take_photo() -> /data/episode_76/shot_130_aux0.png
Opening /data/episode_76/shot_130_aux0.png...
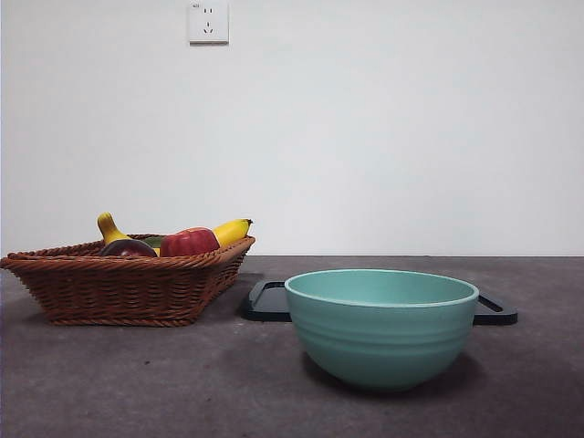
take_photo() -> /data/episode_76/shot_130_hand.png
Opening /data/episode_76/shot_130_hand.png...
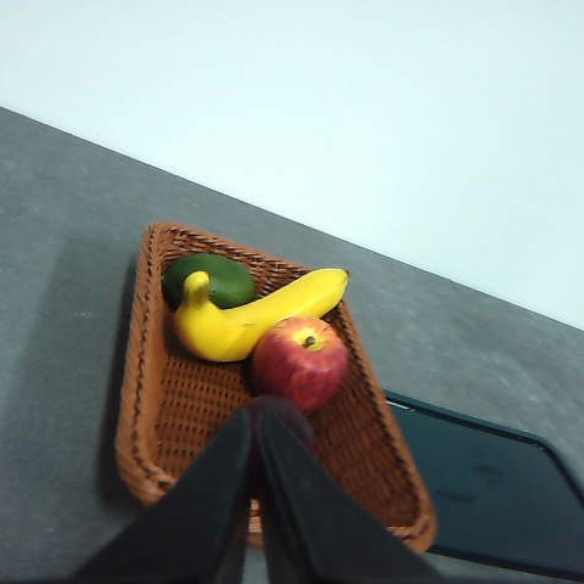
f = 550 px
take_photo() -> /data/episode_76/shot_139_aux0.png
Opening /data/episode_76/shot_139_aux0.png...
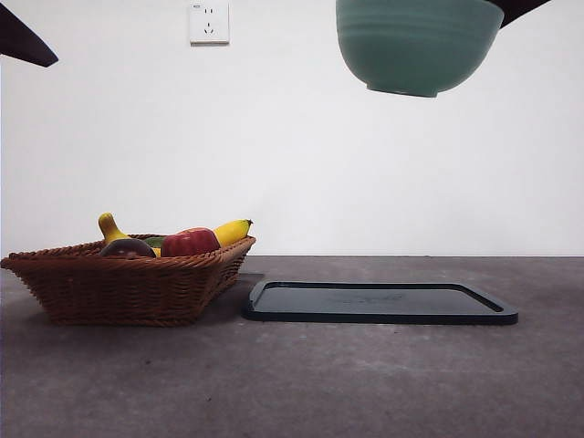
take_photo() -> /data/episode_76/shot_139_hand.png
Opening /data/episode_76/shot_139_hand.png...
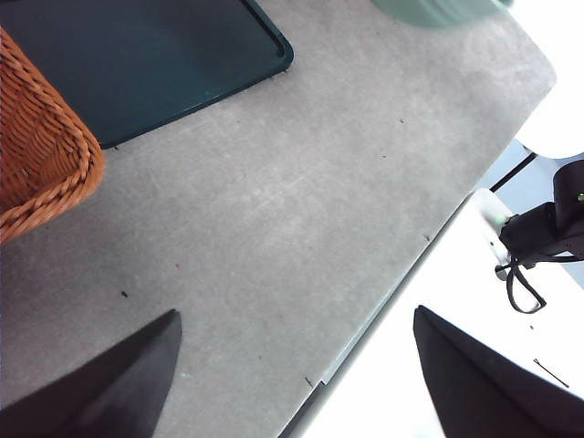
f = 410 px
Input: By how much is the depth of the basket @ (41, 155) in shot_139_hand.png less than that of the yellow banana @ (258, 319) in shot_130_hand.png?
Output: 0.157 m
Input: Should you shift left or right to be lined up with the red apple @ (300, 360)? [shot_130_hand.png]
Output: Right
